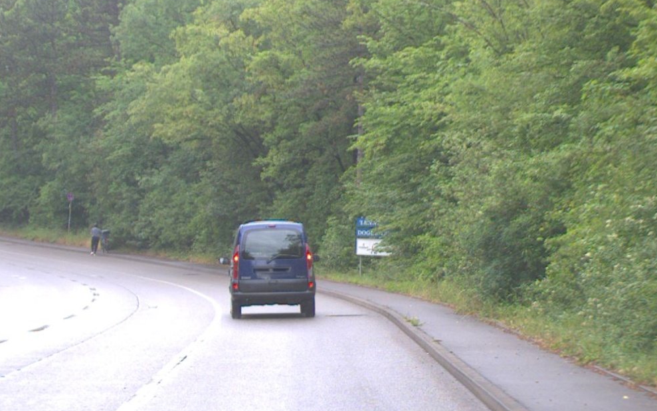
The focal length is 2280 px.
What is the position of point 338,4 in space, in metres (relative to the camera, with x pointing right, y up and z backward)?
(0.32, 6.56, -75.08)

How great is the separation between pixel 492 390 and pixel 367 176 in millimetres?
45679

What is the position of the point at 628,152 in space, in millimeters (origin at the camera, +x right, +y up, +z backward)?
(4545, 795, -34589)

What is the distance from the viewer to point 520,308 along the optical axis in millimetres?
38257

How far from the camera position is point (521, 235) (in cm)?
3759

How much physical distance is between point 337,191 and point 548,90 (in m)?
36.3

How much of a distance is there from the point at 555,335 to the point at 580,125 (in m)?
8.30

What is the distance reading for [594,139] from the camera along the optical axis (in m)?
38.5

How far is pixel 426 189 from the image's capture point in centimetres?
6355

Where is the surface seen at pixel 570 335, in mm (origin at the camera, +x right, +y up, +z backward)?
(3225, -1714, -30245)

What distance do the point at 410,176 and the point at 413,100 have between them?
4.72 metres

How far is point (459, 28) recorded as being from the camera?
207 ft

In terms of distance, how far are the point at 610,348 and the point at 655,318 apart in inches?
35.4

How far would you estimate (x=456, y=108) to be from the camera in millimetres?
54830

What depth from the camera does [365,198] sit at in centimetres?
7640

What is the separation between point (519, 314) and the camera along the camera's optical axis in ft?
123

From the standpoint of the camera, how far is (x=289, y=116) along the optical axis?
79422 millimetres
